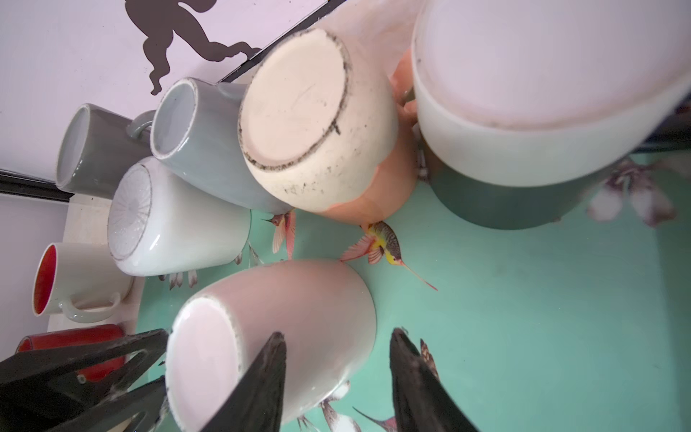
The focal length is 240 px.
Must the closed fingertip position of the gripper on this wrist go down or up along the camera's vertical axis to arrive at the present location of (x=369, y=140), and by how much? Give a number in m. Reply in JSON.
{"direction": "up", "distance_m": 0.079}

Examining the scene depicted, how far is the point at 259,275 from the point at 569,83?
0.135 metres

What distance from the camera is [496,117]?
0.068 metres

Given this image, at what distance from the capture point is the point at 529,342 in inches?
5.19

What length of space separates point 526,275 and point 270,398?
5.68 inches

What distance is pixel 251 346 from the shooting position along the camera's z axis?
0.321ft

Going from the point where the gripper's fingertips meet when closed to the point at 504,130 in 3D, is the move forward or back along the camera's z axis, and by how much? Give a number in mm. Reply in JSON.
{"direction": "back", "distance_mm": 28}

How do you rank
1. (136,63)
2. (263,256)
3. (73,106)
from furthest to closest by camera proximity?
1. (73,106)
2. (136,63)
3. (263,256)

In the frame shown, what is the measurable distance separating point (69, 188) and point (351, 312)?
26.0cm

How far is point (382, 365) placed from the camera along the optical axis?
0.547ft

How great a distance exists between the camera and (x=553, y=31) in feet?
0.214

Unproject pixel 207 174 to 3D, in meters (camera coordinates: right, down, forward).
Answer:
(-0.086, -0.021, 0.162)

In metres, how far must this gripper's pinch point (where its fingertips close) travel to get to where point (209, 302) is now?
0.059

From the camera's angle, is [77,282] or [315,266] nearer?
[315,266]

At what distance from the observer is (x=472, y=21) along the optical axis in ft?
0.253

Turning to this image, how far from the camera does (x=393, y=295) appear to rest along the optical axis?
17.1 centimetres

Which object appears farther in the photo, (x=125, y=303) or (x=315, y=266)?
(x=125, y=303)

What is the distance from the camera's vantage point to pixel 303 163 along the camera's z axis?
105 millimetres

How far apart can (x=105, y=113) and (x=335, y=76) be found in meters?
0.240

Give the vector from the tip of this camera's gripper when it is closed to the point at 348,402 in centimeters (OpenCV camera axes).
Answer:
(0.8, 8.0, 7.8)

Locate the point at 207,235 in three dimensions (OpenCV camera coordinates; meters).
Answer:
(-0.112, 0.022, 0.210)

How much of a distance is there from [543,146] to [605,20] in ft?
0.098

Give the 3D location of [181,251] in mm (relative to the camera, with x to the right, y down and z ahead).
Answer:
(-126, 33, 197)

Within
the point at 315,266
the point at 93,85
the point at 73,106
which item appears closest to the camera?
the point at 315,266

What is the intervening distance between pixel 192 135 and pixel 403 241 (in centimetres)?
15.1

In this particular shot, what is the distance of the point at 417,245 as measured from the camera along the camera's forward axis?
16.9 centimetres

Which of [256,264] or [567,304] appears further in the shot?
[256,264]
